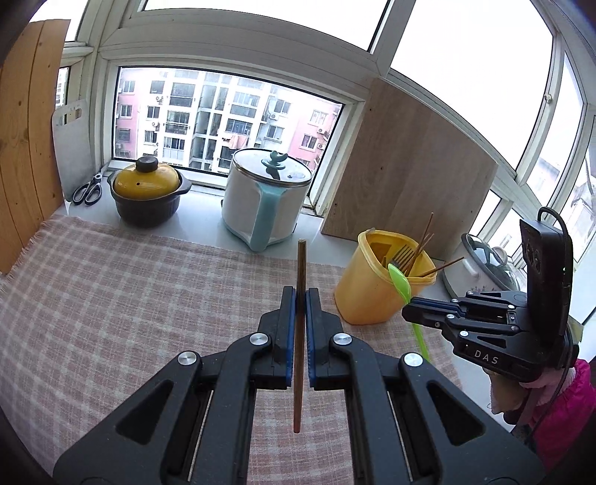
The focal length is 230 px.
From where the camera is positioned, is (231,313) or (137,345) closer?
(137,345)

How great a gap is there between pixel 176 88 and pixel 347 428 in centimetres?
77.4

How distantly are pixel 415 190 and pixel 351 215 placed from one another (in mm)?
197

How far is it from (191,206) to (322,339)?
510 millimetres

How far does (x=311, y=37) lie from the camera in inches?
14.10

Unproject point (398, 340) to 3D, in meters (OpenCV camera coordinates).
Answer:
(0.190, 0.200, 0.378)

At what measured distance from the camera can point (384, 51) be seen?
0.384 meters

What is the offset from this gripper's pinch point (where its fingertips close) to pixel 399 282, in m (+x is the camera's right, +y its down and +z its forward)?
(0.093, 0.008, 0.064)

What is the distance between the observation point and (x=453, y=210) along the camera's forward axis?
1.996 feet

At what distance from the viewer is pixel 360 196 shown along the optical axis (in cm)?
54.8

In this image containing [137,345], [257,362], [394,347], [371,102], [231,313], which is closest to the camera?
[257,362]

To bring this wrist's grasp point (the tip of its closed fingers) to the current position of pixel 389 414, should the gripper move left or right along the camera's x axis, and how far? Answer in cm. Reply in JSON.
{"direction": "right", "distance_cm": 2.3}

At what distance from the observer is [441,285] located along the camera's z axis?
0.581 meters

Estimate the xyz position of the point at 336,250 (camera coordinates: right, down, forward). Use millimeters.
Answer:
(91, 36, 548)

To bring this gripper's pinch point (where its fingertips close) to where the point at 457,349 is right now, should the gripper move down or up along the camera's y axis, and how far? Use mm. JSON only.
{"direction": "down", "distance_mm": 49}

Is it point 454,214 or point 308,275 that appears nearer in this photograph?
point 308,275

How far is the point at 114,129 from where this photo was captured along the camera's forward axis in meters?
0.449

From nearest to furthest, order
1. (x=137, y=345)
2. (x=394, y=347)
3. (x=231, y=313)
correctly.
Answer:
(x=137, y=345), (x=231, y=313), (x=394, y=347)

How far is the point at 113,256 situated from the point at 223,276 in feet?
0.701

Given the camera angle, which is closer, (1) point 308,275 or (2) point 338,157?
(1) point 308,275

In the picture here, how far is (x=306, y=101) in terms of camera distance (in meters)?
0.513

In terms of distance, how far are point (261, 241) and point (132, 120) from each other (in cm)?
52.2

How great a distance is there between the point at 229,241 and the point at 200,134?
317mm

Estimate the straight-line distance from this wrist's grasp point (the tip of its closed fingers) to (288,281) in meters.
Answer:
0.293

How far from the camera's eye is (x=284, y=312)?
93mm

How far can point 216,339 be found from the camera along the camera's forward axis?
0.935 ft

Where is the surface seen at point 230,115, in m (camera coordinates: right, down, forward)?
(-0.177, -0.309, 0.513)
